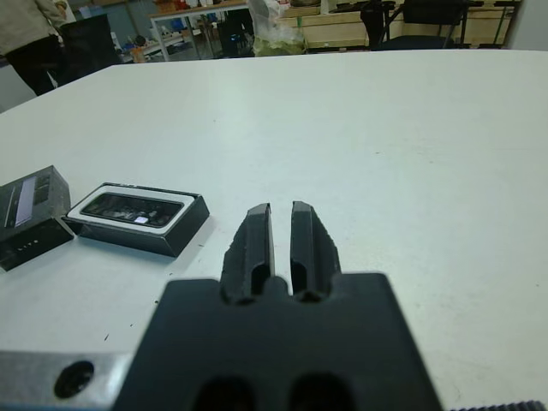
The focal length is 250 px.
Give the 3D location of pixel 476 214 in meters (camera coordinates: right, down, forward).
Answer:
(0.138, -0.004, 0.180)

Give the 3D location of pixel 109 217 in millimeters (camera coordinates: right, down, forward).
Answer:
(-134, -2, 195)

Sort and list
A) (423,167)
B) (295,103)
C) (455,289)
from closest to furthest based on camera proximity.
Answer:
(455,289)
(423,167)
(295,103)

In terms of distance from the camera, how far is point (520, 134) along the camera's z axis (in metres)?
0.246

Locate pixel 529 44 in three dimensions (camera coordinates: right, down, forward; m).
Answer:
(1.790, -1.275, 1.743)

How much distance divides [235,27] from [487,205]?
395.8cm

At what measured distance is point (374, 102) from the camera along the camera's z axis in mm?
342

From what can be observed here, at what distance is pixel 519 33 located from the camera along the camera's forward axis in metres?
1.741

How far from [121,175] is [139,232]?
145mm

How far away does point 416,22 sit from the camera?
182.8 centimetres

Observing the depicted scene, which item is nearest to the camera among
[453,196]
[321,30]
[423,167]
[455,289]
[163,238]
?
[455,289]

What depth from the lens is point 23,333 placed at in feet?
0.501

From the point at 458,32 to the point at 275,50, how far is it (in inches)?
54.48

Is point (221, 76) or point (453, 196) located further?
point (221, 76)

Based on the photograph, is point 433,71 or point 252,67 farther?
point 252,67

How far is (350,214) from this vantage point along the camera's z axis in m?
0.196

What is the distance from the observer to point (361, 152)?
0.257m

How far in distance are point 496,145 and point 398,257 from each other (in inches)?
6.88

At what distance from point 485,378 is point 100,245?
25.9 cm

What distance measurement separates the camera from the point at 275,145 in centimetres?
29.2

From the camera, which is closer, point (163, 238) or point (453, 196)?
point (163, 238)

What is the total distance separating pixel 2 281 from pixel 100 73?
77.5 centimetres

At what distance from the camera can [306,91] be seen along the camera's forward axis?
1.330 feet
